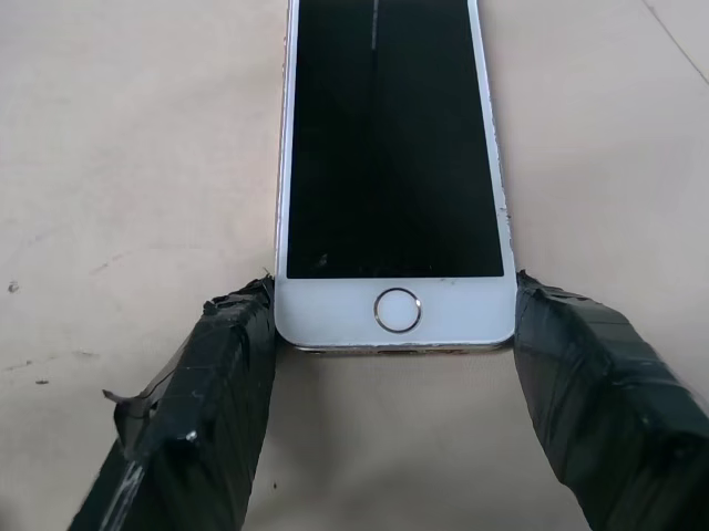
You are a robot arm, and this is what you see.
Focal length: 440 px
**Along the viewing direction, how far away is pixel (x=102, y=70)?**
12.8 cm

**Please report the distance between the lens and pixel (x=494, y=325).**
9.2 cm

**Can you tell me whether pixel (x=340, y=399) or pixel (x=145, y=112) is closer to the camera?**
pixel (x=340, y=399)

